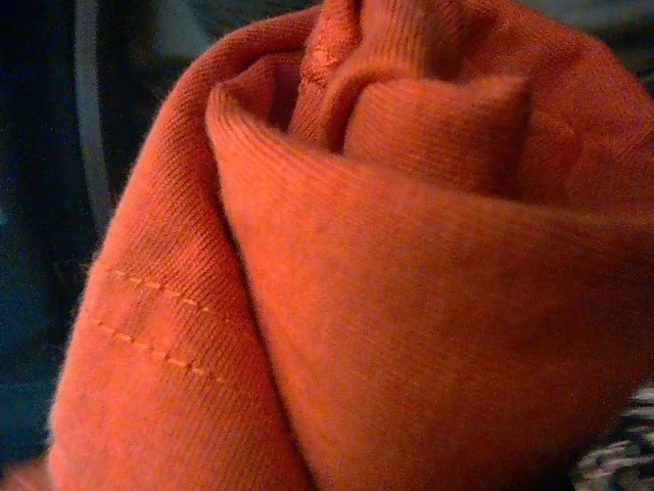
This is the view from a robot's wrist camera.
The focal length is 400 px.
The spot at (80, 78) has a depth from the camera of 175 millimeters.
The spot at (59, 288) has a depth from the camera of 195 millimeters.
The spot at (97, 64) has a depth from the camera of 177 millimeters.
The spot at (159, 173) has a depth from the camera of 60 millimeters.
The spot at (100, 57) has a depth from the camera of 177 millimeters.
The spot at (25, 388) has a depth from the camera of 185 millimeters.
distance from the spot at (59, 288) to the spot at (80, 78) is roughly 100 millimeters
